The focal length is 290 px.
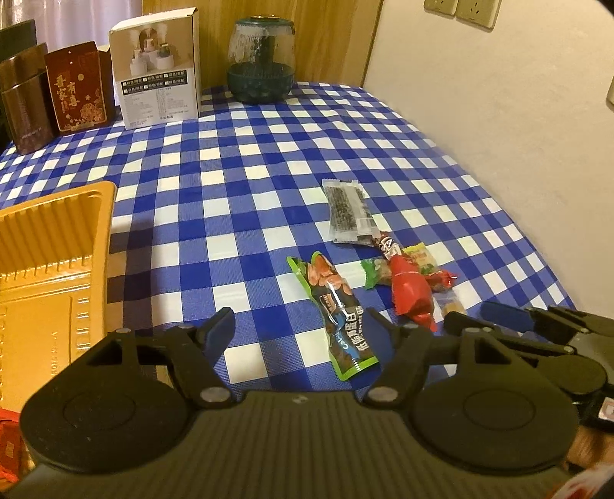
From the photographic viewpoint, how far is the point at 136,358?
69 mm

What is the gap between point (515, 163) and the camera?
0.326 m

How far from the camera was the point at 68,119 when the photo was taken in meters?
0.352

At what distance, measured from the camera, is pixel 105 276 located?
6.11 inches

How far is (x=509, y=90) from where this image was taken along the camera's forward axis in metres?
0.295

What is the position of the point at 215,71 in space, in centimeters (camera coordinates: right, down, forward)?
(-17.1, -35.2, 49.5)

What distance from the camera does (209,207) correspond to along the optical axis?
0.292 metres

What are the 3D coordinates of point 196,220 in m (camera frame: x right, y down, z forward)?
(-0.103, -0.022, 0.277)

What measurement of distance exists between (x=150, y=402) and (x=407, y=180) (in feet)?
1.278

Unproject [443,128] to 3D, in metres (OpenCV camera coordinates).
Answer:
(0.268, -0.211, 0.448)

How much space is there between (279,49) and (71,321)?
483mm

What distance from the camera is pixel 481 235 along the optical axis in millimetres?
316

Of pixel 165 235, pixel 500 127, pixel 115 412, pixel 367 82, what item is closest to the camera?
pixel 115 412

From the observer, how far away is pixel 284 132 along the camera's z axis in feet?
1.373

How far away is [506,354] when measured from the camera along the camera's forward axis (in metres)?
0.065

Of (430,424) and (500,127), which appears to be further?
(500,127)

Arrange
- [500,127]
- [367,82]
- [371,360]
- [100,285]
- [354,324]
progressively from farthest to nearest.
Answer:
[367,82] > [500,127] > [354,324] > [371,360] > [100,285]

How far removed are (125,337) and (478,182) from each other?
1.655 feet

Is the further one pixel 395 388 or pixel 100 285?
pixel 100 285

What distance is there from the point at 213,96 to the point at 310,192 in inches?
13.32

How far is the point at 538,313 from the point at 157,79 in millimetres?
544

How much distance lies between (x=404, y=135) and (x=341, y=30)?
11.72 inches

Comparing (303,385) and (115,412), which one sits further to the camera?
(303,385)
